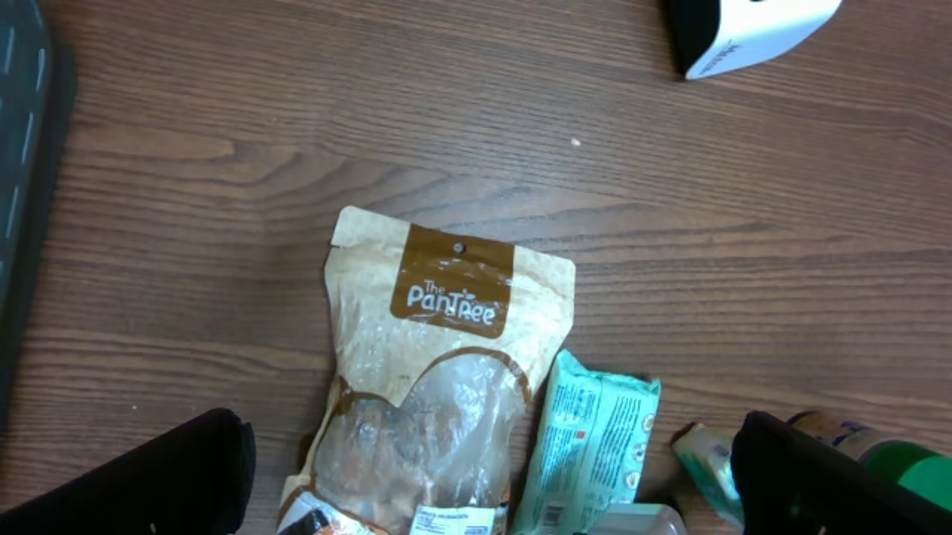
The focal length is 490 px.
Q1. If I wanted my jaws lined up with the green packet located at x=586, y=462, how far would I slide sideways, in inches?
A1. right by 2.8 in

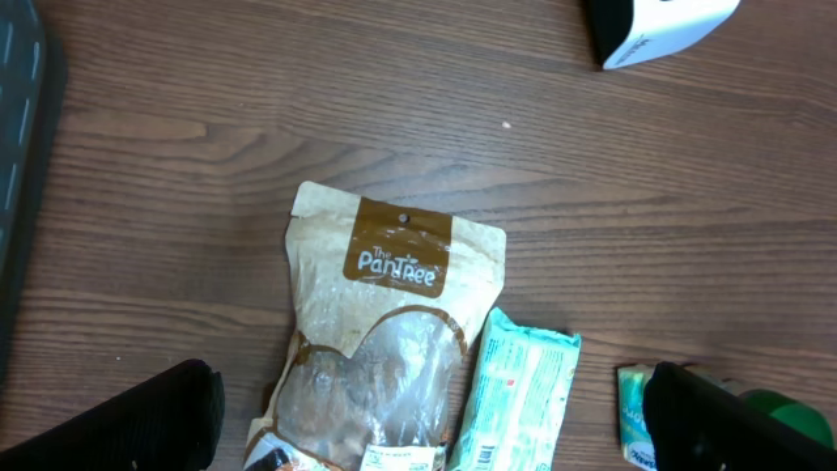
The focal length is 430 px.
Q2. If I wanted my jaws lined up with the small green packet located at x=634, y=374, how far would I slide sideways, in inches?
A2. right by 6.7 in

